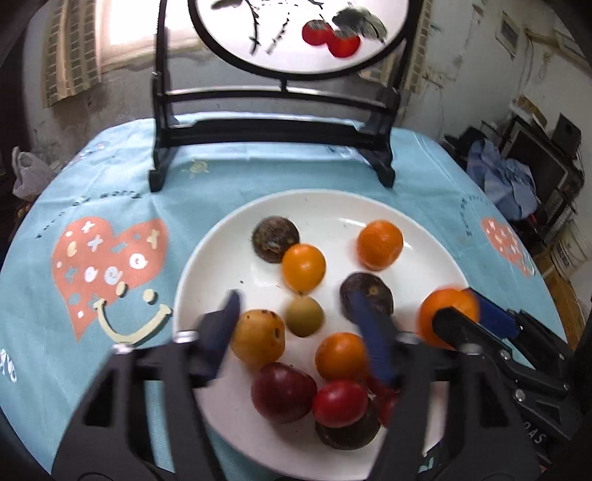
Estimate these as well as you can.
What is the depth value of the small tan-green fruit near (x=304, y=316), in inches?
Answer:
approximately 6.1 in
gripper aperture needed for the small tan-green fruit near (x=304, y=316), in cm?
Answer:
approximately 2.9 cm
